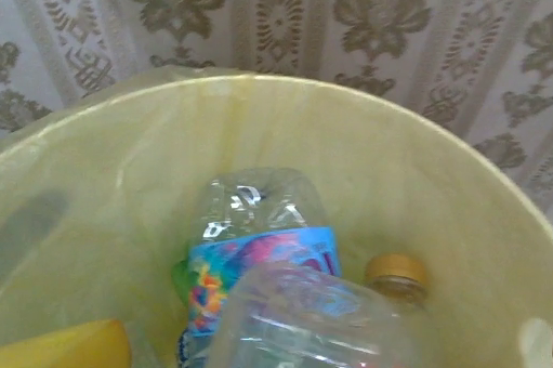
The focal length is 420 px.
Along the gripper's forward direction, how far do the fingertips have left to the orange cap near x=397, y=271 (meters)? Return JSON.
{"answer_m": 0.139}
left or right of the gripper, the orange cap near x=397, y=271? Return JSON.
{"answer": "right"}
